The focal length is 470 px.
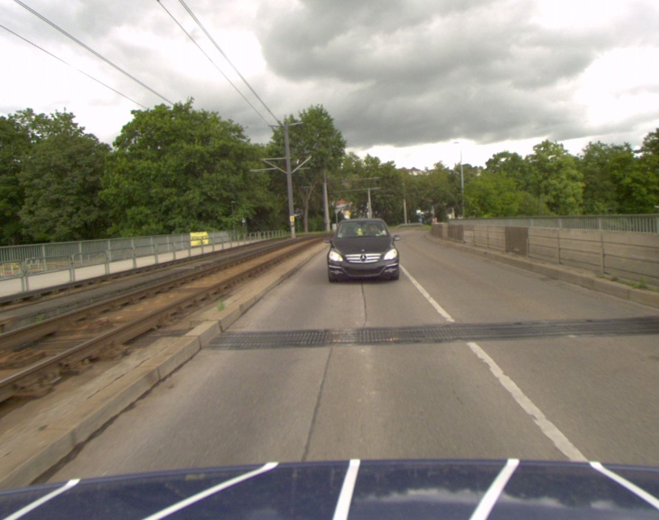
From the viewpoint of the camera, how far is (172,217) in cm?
4536

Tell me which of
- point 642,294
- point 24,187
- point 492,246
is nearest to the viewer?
point 642,294

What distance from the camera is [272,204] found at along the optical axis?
198 ft

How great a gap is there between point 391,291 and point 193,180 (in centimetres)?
3857

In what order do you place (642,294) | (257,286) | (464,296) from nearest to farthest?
(642,294) < (464,296) < (257,286)

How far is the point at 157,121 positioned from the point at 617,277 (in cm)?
4558

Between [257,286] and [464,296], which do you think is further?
[257,286]

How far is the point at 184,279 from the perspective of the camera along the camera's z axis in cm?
1404

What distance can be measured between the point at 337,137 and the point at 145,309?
57.8 meters

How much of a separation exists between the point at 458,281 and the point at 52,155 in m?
51.3

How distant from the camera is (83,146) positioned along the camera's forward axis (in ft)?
172

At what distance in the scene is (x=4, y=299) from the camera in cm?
1323

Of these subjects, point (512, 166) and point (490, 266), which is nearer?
point (490, 266)

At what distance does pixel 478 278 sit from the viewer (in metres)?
12.1

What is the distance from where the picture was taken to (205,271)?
15887 mm

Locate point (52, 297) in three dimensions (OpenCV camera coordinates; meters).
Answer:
(-6.83, 0.89, 12.17)

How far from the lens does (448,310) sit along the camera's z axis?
8.31m

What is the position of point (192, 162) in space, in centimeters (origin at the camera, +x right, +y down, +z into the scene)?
(-1296, -938, 4509)

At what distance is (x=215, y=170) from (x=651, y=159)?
63243 mm

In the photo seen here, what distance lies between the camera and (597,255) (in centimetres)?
946

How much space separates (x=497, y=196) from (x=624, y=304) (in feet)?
149

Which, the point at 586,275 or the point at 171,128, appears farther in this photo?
the point at 171,128

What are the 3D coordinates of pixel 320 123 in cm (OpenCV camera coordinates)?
(-108, -1792, 6044)
